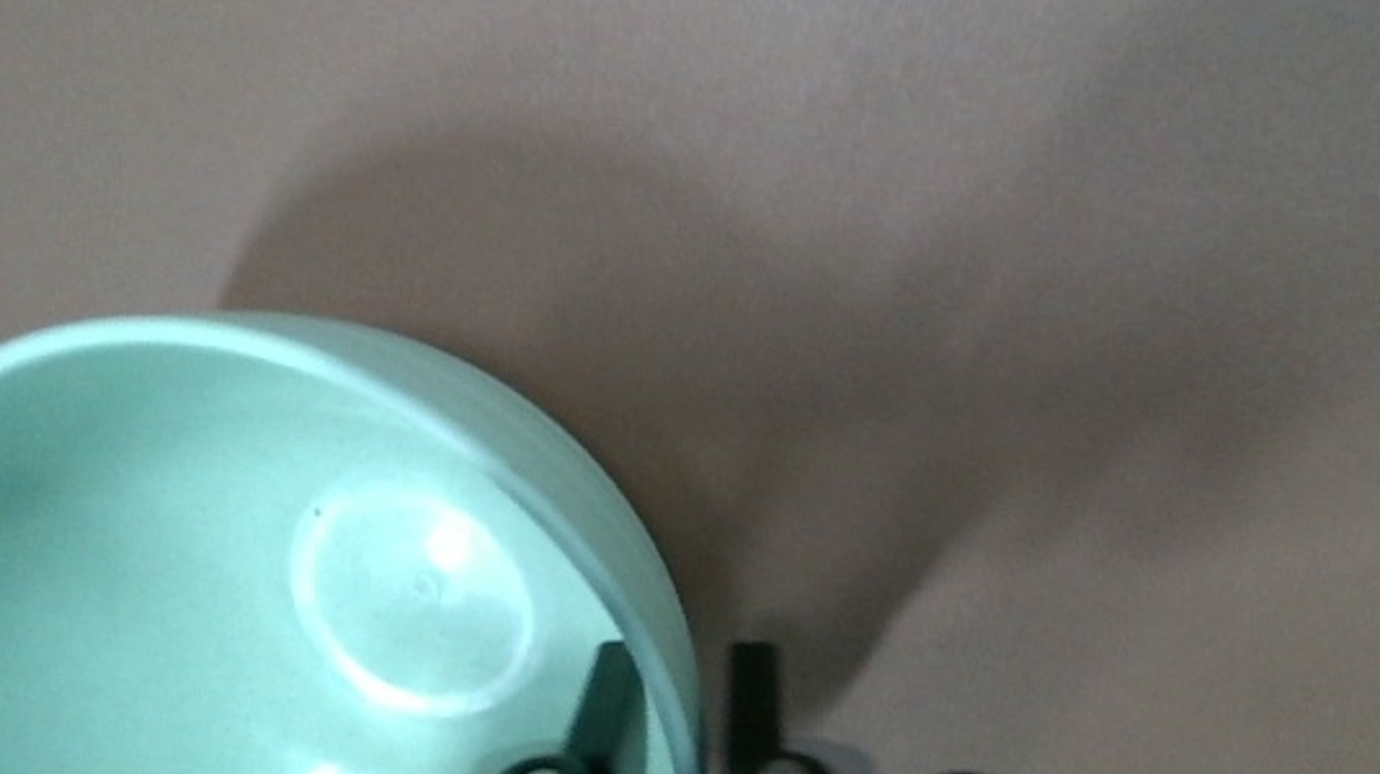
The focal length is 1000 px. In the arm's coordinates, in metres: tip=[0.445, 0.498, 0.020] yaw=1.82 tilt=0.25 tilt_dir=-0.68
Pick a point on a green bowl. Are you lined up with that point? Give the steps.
Green bowl: pixel (259, 563)
Going straight down, the gripper lands at: (708, 644)
Error right in the picture ~ -0.080 m
Error up in the picture ~ 0.015 m
Picture right, in the arm's axes = (cos(yaw), sin(yaw)) = (cos(1.82), sin(1.82)) = (-0.247, 0.969)
Picture up, in the arm's axes = (-sin(yaw), cos(yaw)) = (-0.969, -0.247)
Move = error right * picture right + error up * picture up = -0.080 * (-0.247, 0.969) + 0.015 * (-0.969, -0.247) = (0.005, -0.081) m
Target = tip + move = (0.445, 0.498) + (0.005, -0.081) = (0.450, 0.417) m
Distance to move = sqrt(0.005**2 + (-0.081)**2) = 0.081 m
Lined up (within 0.02 m)? 0.081 >= 0.02, so no
